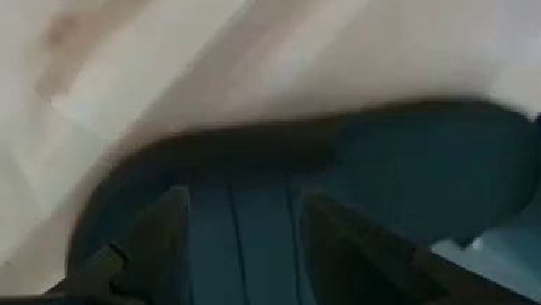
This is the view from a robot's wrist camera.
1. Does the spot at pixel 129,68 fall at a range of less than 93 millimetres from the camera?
No.
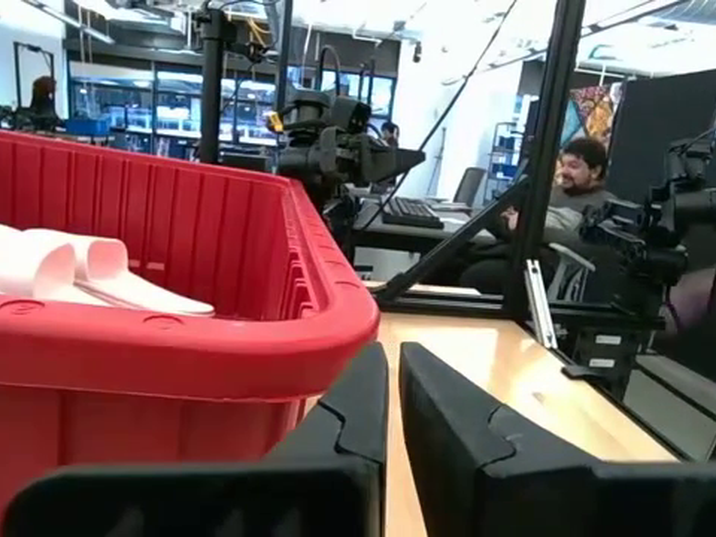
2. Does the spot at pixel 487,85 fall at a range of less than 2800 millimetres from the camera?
No.
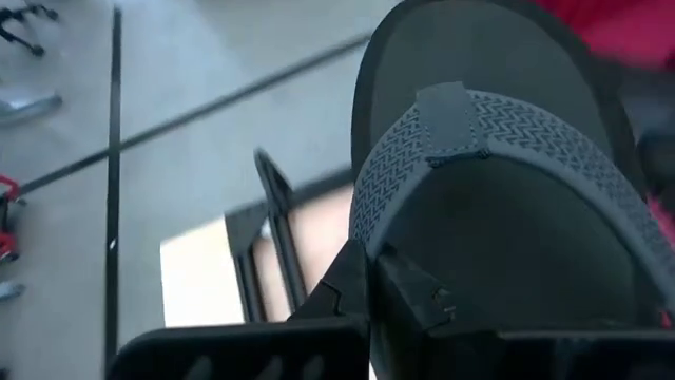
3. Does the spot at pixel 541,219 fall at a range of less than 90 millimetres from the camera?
No.
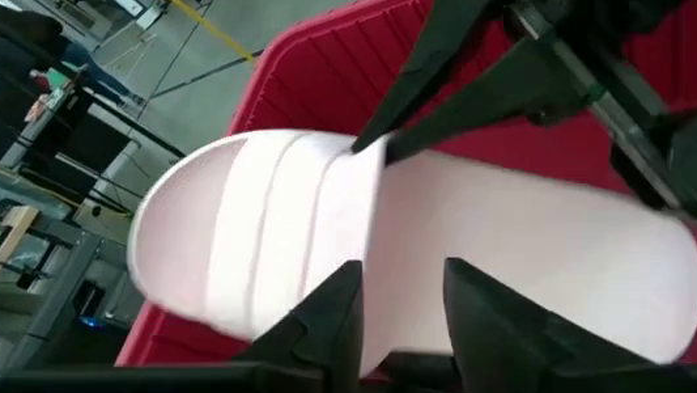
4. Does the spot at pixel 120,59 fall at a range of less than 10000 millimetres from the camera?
Yes.
